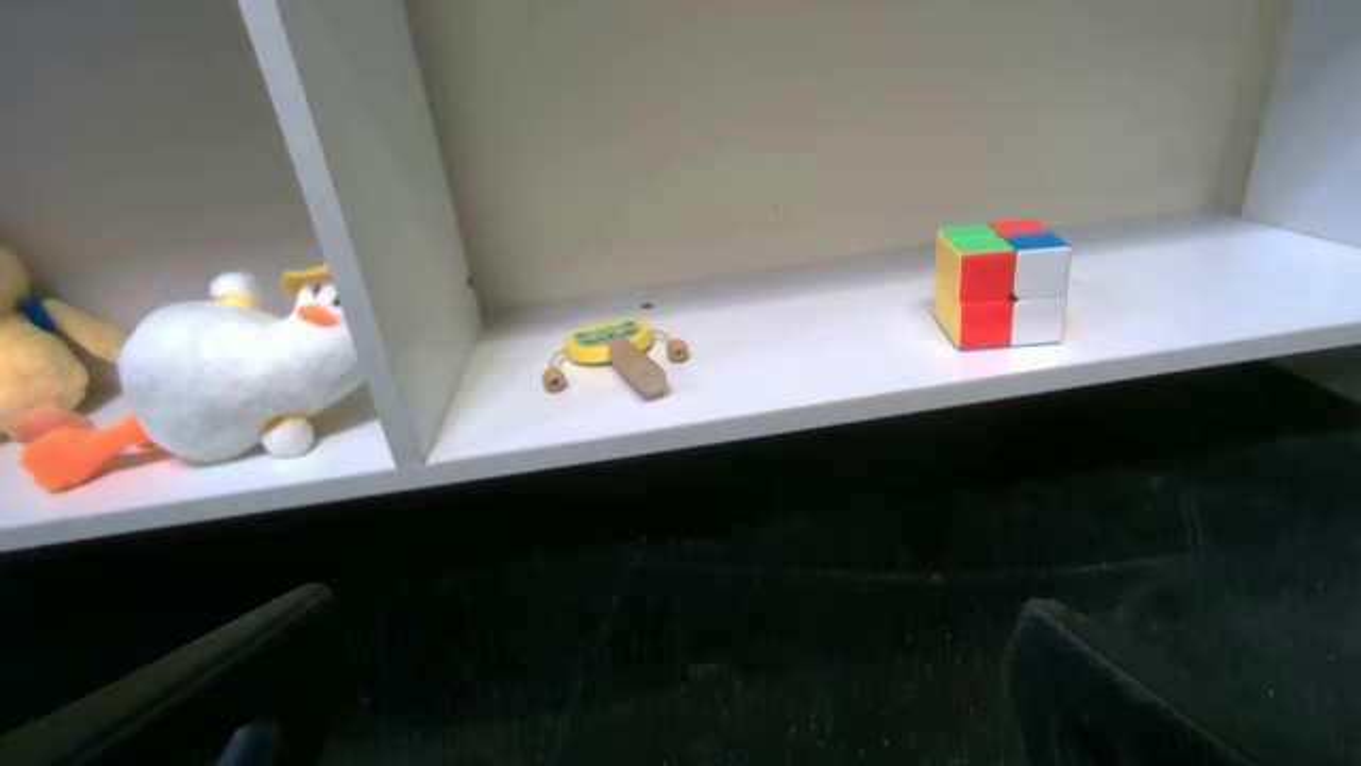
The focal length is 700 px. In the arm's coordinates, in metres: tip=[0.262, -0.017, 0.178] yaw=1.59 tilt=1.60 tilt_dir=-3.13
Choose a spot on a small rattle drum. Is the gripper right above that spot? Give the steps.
Small rattle drum: pixel (611, 350)
Spot straight below the gripper: below the image
Offset right in the image: about -0.050 m
Offset up in the image: about 0.266 m
Image right, in the arm's axes = (cos(yaw), sin(yaw)) = (cos(1.59), sin(1.59)) = (-0.019, 1.000)
Image up, in the arm's axes = (-sin(yaw), cos(yaw)) = (-1.000, -0.019)
Move = offset right * image right + offset up * image up = -0.050 * (-0.019, 1.000) + 0.266 * (-1.000, -0.019) = (-0.265, -0.055) m
New position = tip + move = (0.262, -0.017) + (-0.265, -0.055) = (-0.003, -0.072) m
Length of the move = sqrt((-0.265)^2 + (-0.055)^2) = 0.271 m
Lined up (within 0.02 m)? 0.271 >= 0.02, so no
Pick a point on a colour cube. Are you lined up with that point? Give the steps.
Colour cube: pixel (1002, 286)
Spot straight below the gripper: below the image
Offset right in the image: about 0.143 m
Offset up in the image: about 0.240 m
Image right, in the arm's axes = (cos(yaw), sin(yaw)) = (cos(1.59), sin(1.59)) = (-0.019, 1.000)
Image up, in the arm's axes = (-sin(yaw), cos(yaw)) = (-1.000, -0.019)
Move = offset right * image right + offset up * image up = 0.143 * (-0.019, 1.000) + 0.240 * (-1.000, -0.019) = (-0.243, 0.138) m
New position = tip + move = (0.262, -0.017) + (-0.243, 0.138) = (0.019, 0.121) m
Length of the move = sqrt((-0.243)^2 + 0.138^2) = 0.279 m
Lined up (within 0.02 m)? 0.279 >= 0.02, so no
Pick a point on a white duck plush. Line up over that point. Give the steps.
White duck plush: pixel (224, 373)
Spot straight below the gripper: below the image
Offset right in the image: about -0.207 m
Offset up in the image: about 0.196 m
Image right, in the arm's axes = (cos(yaw), sin(yaw)) = (cos(1.59), sin(1.59)) = (-0.019, 1.000)
Image up, in the arm's axes = (-sin(yaw), cos(yaw)) = (-1.000, -0.019)
Move = offset right * image right + offset up * image up = -0.207 * (-0.019, 1.000) + 0.196 * (-1.000, -0.019) = (-0.192, -0.211) m
New position = tip + move = (0.262, -0.017) + (-0.192, -0.211) = (0.070, -0.228) m
Length of the move = sqrt((-0.192)^2 + (-0.211)^2) = 0.285 m
Lined up before moving (within 0.02 m)? 0.285 >= 0.02, so no
